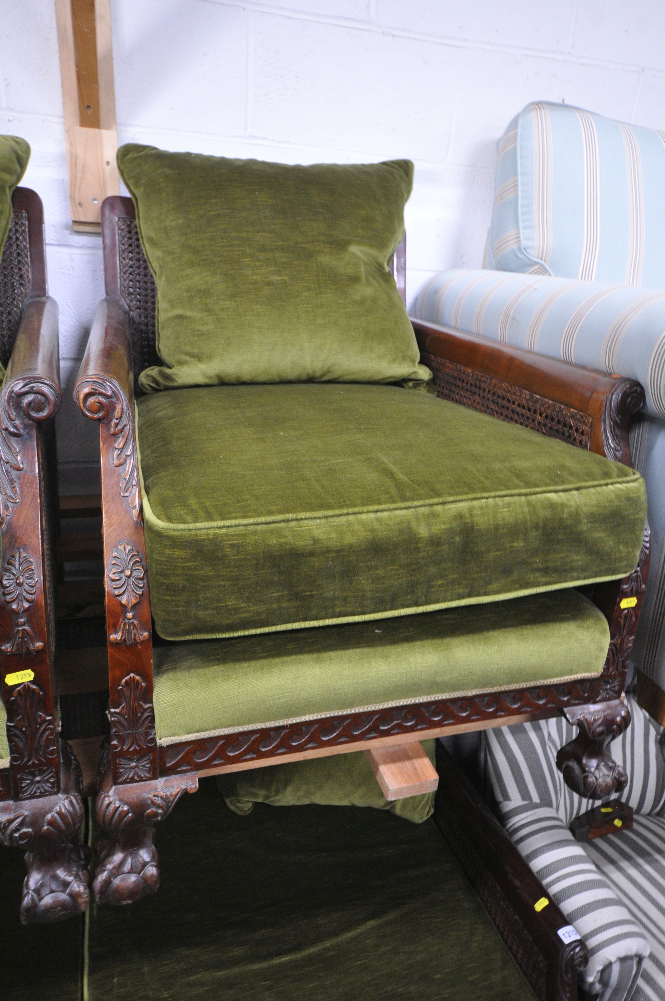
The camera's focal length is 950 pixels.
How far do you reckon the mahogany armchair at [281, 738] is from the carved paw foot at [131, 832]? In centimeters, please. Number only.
19.3
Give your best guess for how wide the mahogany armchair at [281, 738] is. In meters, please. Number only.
0.655
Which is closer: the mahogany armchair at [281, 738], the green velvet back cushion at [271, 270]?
mahogany armchair
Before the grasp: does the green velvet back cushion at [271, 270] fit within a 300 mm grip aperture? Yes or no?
no
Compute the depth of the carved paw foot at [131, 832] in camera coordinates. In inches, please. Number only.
41.1
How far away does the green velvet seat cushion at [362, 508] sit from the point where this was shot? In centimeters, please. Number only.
99.7
